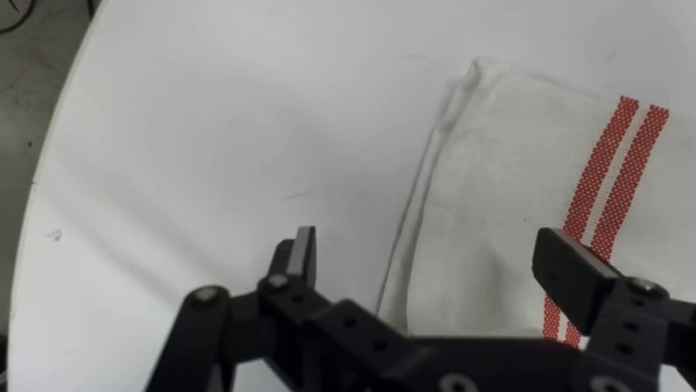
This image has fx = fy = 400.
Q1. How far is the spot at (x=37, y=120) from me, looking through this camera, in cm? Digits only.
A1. 91.3

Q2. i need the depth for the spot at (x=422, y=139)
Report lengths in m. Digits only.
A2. 0.182

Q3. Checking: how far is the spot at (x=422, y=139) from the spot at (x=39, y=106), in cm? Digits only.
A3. 104.8

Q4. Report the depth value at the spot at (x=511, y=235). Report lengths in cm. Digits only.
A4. 19.0

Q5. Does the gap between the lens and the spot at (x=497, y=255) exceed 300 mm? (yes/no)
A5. no

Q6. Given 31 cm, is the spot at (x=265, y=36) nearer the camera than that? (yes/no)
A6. yes

